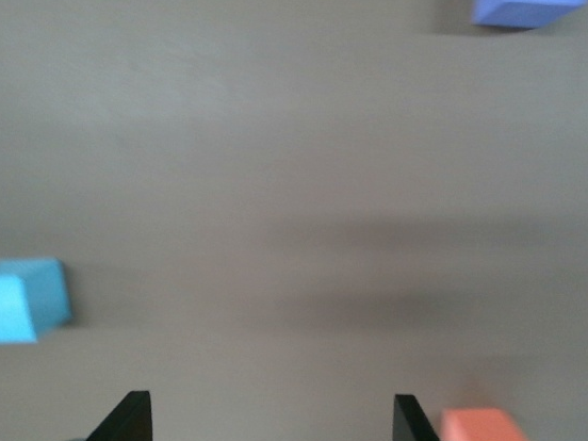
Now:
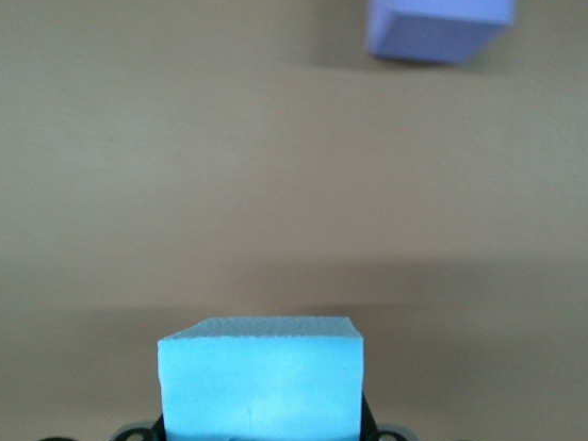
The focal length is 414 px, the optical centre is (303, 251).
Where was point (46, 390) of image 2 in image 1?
[243, 265]
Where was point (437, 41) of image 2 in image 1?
[527, 15]
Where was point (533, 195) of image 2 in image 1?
[584, 125]
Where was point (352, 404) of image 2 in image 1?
moved
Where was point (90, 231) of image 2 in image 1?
[274, 155]
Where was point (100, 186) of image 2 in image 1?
[282, 124]
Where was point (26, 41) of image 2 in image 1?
[233, 21]
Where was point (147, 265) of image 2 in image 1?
[313, 179]
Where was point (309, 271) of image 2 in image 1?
[423, 181]
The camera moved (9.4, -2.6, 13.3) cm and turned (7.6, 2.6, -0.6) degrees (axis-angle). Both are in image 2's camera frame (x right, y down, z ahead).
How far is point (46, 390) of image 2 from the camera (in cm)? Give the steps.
In image 1: (243, 265)
Lens distortion: small
Corrected for the turn = (243, 265) rotated by (-7.6, -2.6, 0.6) degrees = (222, 320)
Disparity in x = 222 - 46 = 176 px
Pixels from centre = 222 - 303 = -81 px
Depth = (focal length · move right - pixels from centre · move ahead) / disparity = (414 · 9.4 - (-81) · 13.3) / 176 = (3891.6 - (-1077.3)) / 176 = 4968.9 / 176 = 28.2 cm
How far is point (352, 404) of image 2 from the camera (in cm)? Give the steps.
In image 1: it moved, so can't triangulate
Estimated depth ≈ 11.1 cm
